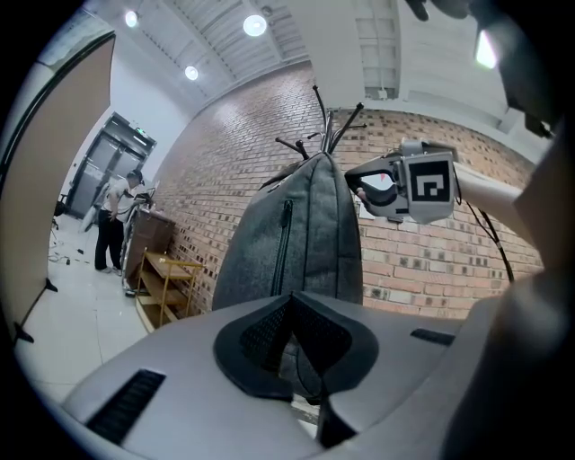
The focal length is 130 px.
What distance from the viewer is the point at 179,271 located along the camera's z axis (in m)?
0.886

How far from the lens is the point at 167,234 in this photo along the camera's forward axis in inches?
46.14

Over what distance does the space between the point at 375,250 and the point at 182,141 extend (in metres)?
4.678

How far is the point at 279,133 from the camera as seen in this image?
114.8 cm

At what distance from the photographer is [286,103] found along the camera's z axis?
1325mm

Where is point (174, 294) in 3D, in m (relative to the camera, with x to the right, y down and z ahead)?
(-0.940, 0.549, 0.868)

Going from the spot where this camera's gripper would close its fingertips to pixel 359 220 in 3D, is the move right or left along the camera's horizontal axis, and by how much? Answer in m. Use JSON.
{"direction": "right", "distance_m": 0.378}

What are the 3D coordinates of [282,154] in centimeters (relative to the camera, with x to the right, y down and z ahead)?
(-4.3, -60.8, 103.7)

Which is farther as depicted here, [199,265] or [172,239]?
[172,239]

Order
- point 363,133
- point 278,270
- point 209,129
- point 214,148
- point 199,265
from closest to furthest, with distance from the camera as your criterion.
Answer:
point 278,270 < point 363,133 < point 199,265 < point 214,148 < point 209,129

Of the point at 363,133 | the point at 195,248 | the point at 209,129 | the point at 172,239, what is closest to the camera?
the point at 363,133

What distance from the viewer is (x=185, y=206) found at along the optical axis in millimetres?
1438

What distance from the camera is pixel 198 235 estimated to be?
115.6 centimetres

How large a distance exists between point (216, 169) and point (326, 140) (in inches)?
55.32

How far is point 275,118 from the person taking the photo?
128.0 centimetres

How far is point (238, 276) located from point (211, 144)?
232.1cm

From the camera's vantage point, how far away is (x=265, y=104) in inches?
59.82

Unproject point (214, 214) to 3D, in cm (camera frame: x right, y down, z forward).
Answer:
(-67.3, -13.0, 114.9)

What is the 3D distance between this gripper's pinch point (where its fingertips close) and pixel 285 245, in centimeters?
8.0

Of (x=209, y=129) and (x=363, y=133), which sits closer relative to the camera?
(x=363, y=133)

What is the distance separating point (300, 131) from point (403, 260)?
4.044ft

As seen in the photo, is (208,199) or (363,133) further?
(208,199)

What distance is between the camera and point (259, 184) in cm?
103.5

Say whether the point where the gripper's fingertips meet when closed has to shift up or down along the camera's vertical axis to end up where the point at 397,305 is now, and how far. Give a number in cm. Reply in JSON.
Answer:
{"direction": "down", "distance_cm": 30.9}

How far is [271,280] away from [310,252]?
6.2 centimetres

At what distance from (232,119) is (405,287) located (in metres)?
2.849

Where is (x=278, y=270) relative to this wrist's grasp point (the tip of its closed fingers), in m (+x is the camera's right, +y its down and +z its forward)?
(-0.019, 0.001, 0.059)
